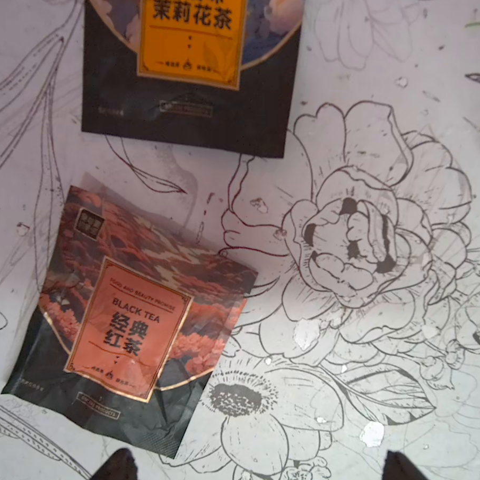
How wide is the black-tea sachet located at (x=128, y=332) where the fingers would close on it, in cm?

7.4 cm

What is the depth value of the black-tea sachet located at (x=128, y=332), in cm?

14.5 cm

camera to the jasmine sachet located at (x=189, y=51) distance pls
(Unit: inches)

5.1 in

